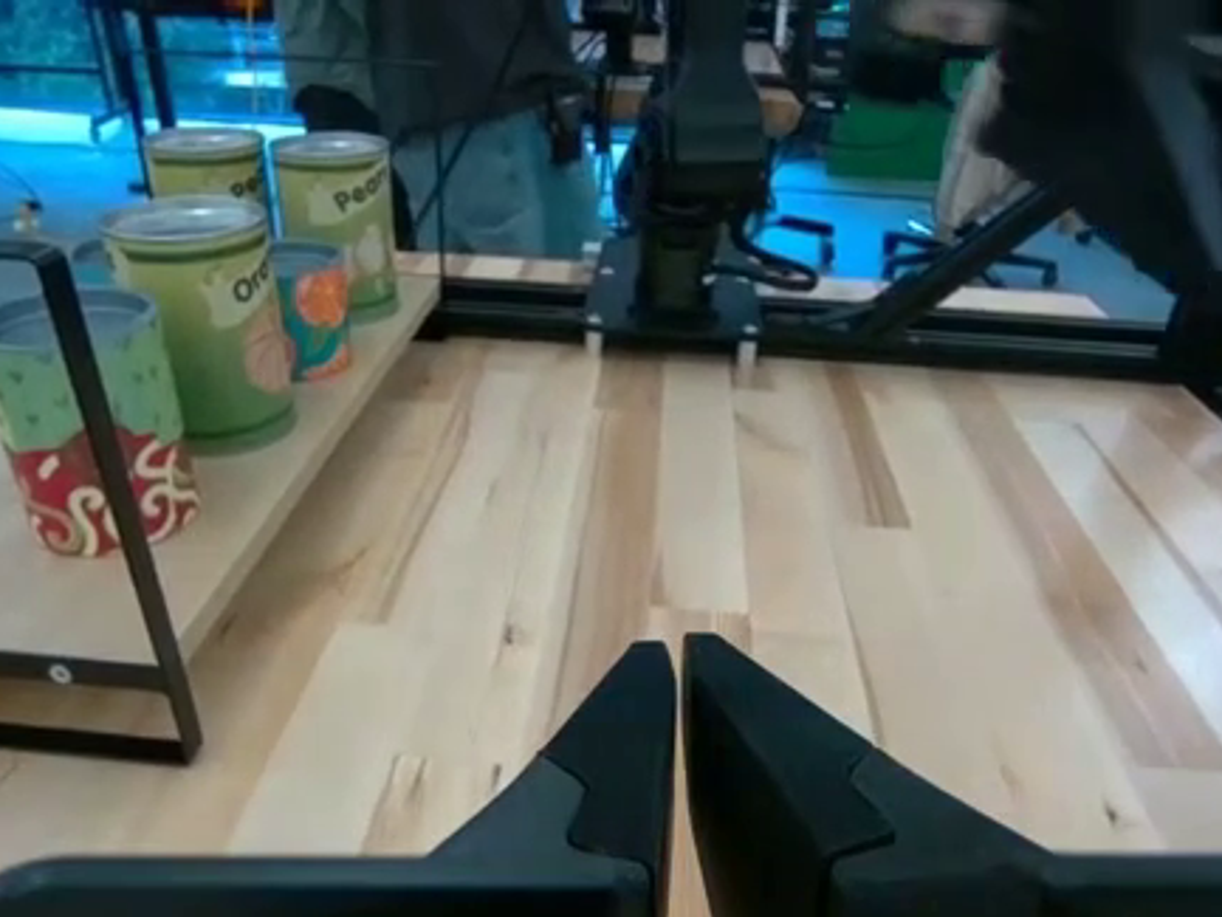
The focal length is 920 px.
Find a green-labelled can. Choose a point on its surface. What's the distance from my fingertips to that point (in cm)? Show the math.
Where the fingertips would meet: pixel (672, 676), depth ≈ 11.0 cm
Green-labelled can: pixel (204, 159), depth ≈ 47.9 cm
Ahead = object depth - fingertip depth = 47.9 - 11.0 = 36.9 cm
Right of the fingertips ≈ -21.2 cm
Down from the fingertips ≈ -20.7 cm
Total distance = sqrt(ahead^2 + right^2 + down^2) = sqrt(36.9^2 + (-21.2)^2 + (-20.7)^2) = 47.3 cm
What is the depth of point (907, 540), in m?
0.461
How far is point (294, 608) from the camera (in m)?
0.397
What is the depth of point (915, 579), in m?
0.433
